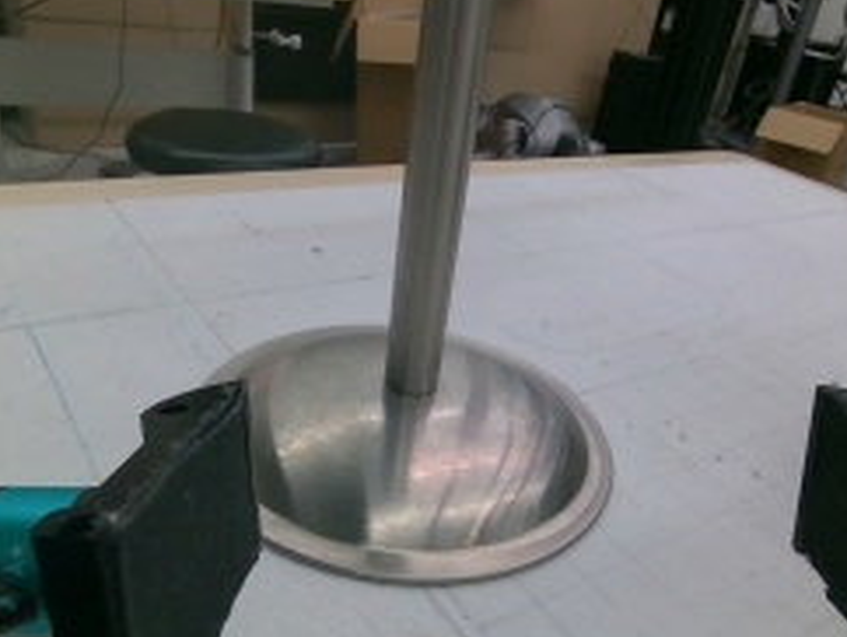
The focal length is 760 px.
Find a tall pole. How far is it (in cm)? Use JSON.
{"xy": [421, 295], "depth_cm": 24.1}
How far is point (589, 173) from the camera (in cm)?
61.3
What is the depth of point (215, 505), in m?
0.085
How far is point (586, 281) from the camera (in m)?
0.419
